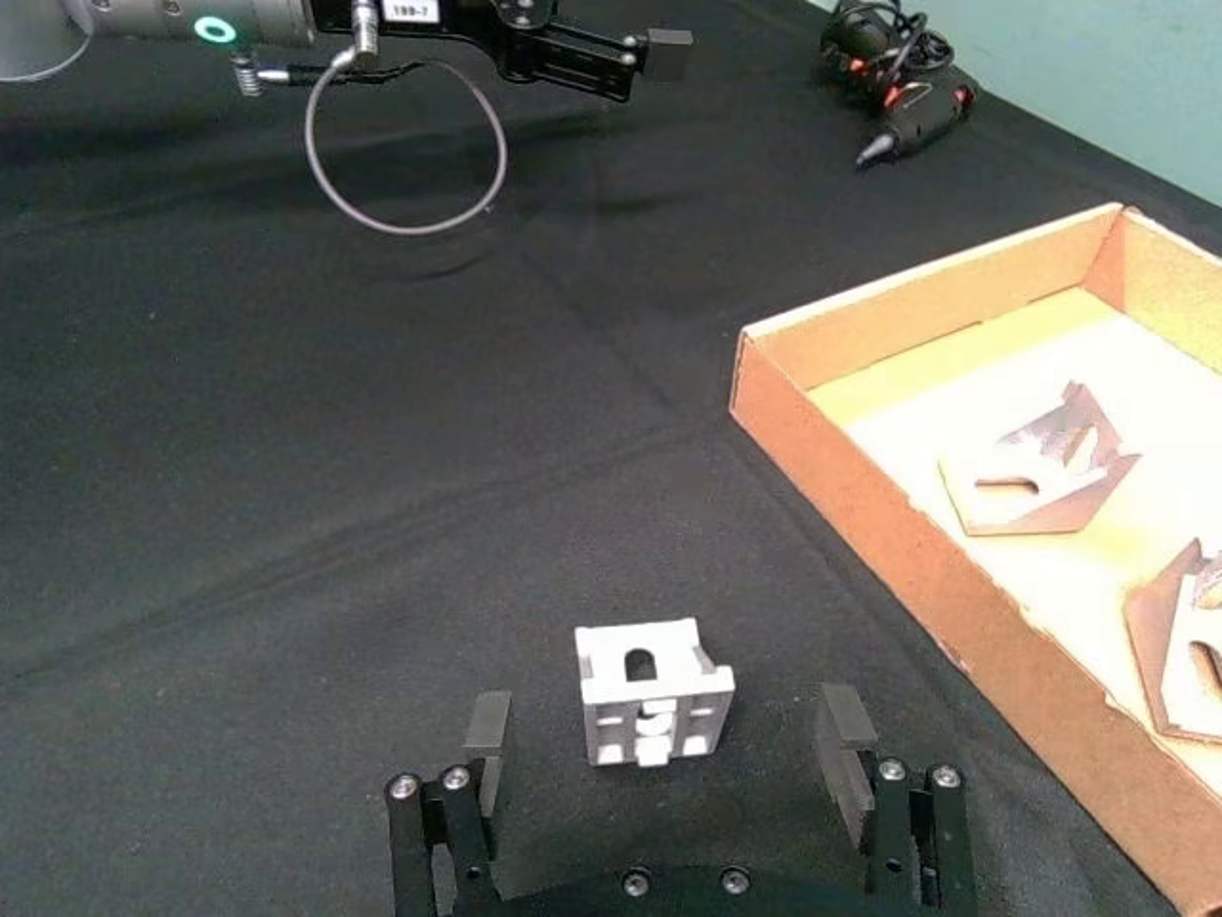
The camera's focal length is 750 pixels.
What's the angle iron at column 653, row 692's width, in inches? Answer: Somewhere near 1.4 in.
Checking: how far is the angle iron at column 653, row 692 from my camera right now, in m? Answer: It's roughly 0.170 m from the lens.
